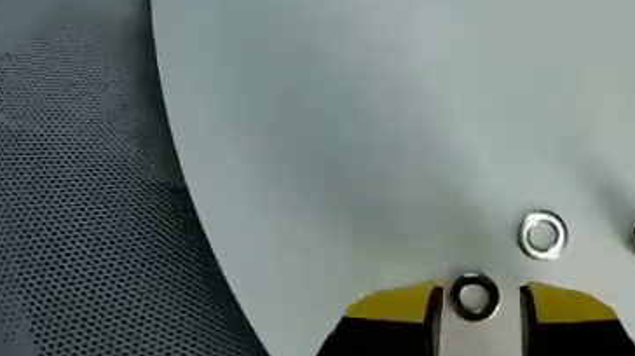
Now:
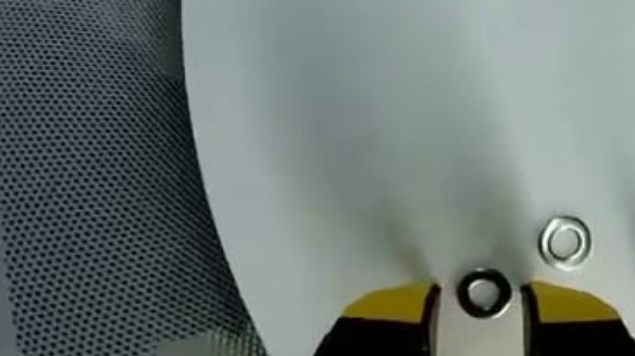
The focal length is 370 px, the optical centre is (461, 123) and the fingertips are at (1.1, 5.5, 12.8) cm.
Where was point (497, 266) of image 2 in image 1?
[483, 270]
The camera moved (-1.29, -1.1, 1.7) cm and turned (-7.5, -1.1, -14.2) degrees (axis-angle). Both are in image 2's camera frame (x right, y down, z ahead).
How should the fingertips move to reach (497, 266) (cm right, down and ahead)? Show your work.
In image 1: (483, 270)
Lens distortion: small
With the camera's turn undone = (483, 270) rotated by (7.5, 1.1, 14.2) degrees = (460, 219)
Shift in y = 219 − 266 = -47 px
Pixels from centre = 219 − 123 = 96 px
Depth = (focal length × move down − pixels from centre × move ahead) / shift = (370 × (-1.1) − 96 × 1.7) / (-47) = (-407 − 163.2) / (-47) = -570.2 / (-47) = 12.1 cm
Right of the camera ≈ 1.2 cm
Down from the camera ≈ 5.0 cm
Offset = (right, down, depth) − fingertips = (1.2, 5.0, 12.1) − (1.1, 5.5, 12.8) = (0.1, -0.5, -0.7) cm
Between the fingers? yes
